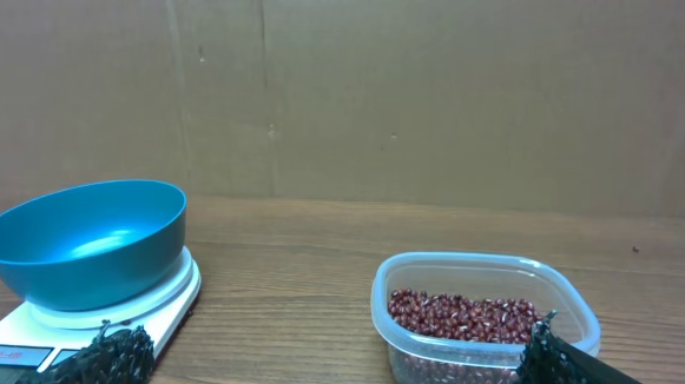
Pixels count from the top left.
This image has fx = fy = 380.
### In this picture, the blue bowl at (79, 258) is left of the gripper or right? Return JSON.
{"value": "left"}

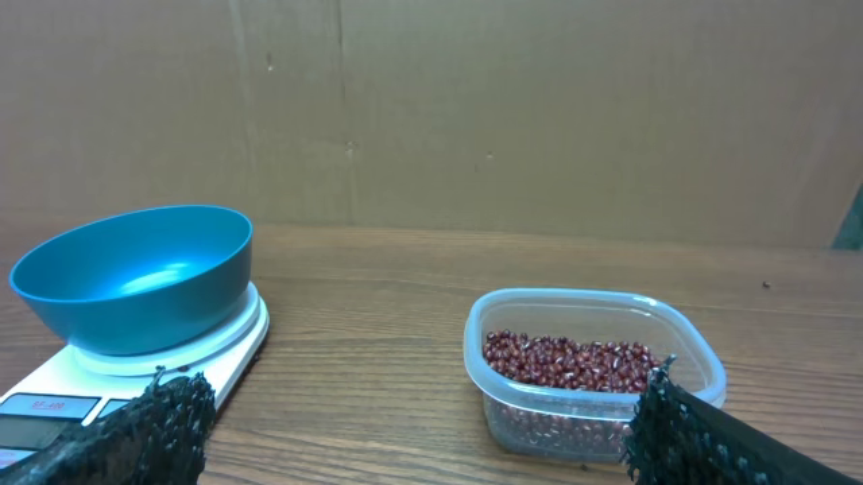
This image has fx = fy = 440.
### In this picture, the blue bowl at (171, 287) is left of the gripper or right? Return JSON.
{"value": "left"}

